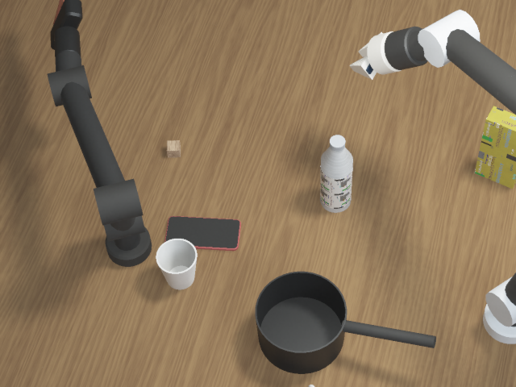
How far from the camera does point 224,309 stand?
2.23 m

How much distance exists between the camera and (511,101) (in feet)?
5.94

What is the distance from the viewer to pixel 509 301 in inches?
81.54

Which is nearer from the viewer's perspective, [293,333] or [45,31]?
[293,333]

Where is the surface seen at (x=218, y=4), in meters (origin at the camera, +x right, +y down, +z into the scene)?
(-0.092, -0.443, 2.681)

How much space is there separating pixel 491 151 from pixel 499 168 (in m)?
0.05

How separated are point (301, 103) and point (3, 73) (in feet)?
2.23

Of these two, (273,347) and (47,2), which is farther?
(47,2)

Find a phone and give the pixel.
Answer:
(205, 232)

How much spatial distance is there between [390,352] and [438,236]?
27.9cm

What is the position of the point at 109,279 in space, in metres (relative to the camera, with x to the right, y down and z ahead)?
(-0.296, 0.171, 2.277)

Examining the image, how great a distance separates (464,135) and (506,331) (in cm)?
48.8

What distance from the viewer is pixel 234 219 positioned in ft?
7.66

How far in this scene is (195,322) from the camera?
87.21 inches

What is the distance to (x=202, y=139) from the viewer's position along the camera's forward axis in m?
2.46

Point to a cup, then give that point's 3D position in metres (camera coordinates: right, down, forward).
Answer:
[177,262], at (-0.159, 0.137, 2.275)

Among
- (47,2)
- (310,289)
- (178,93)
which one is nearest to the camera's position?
(310,289)

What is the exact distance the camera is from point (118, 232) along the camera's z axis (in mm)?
2198

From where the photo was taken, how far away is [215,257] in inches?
90.38
